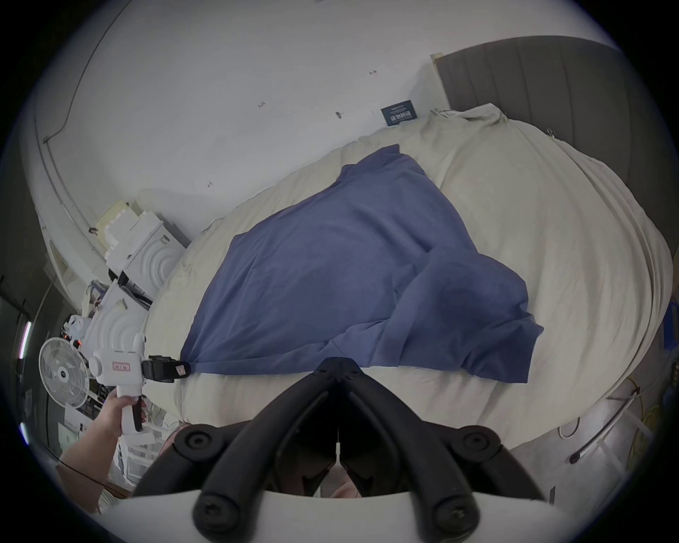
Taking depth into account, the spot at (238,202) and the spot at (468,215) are 55.9 inches apart.
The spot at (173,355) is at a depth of 16.0 inches.
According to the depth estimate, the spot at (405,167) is 15.3 inches from the camera.
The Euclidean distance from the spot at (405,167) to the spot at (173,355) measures 30.5 inches.
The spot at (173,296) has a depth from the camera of 28.0 inches.
